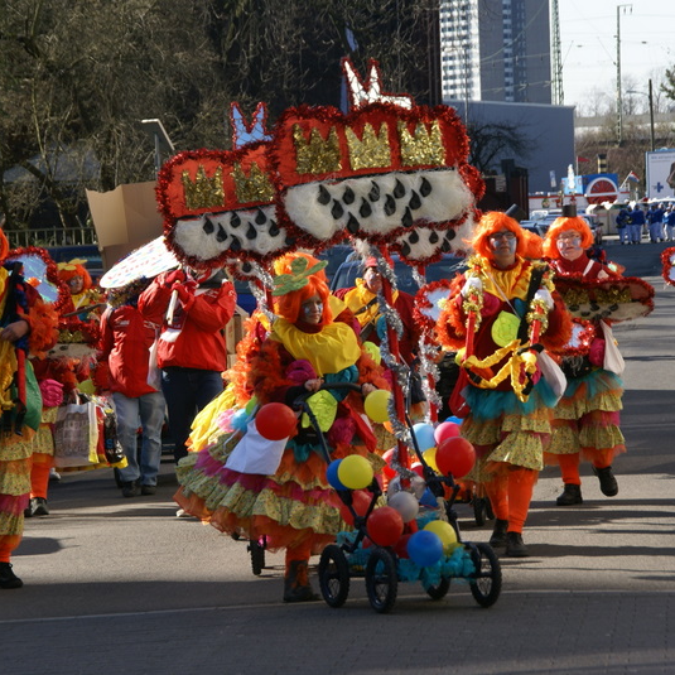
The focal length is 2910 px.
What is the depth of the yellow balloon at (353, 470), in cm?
1396.8
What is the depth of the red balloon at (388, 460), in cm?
1555.1
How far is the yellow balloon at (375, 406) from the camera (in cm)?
1431.1
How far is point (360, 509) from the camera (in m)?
14.581
